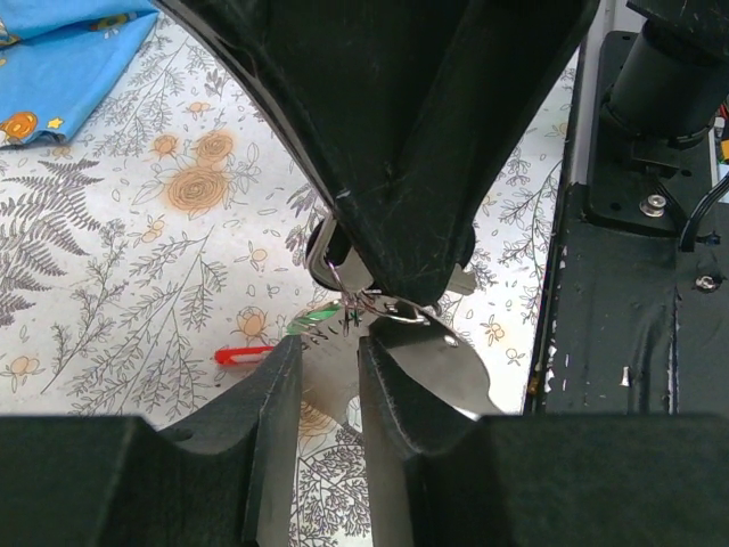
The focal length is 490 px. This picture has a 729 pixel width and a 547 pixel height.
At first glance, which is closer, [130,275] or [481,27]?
[481,27]

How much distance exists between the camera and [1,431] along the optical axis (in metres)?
0.032

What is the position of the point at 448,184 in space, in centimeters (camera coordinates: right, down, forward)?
(1.9, -2.0, 11.2)

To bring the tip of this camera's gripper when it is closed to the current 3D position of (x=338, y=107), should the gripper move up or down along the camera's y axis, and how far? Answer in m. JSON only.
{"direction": "up", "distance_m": 0.051}

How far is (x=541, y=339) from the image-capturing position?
0.269m

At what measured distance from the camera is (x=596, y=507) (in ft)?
0.101

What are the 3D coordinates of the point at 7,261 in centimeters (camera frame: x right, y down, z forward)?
(-23.3, -0.8, 30.5)

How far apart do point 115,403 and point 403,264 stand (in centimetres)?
20.8

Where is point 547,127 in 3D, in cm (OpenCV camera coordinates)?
(13.1, -10.5, 35.9)

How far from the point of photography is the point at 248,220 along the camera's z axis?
31.9cm

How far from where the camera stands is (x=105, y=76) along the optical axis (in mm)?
392

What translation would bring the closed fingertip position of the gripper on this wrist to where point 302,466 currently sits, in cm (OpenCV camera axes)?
(-2.0, 7.3, 8.6)

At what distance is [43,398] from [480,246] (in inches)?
10.37

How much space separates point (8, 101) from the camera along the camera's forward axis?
38.7 cm

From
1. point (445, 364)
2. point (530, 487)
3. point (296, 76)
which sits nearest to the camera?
point (530, 487)

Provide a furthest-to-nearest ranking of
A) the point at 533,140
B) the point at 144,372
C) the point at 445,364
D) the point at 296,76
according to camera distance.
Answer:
the point at 533,140 > the point at 144,372 > the point at 445,364 > the point at 296,76

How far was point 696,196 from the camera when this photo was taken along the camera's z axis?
30.9 cm

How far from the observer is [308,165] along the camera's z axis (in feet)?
0.330

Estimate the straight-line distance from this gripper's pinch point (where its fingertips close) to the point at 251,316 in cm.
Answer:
14.3

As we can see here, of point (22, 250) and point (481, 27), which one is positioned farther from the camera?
point (22, 250)

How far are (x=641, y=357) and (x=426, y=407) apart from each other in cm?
21.7

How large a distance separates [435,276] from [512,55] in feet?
0.172

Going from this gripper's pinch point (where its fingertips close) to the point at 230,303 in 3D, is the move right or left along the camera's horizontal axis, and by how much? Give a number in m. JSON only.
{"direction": "left", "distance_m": 0.069}

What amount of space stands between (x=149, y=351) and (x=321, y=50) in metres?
0.232

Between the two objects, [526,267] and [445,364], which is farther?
[526,267]

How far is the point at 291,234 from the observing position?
31.1 centimetres

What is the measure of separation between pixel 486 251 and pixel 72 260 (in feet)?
0.860
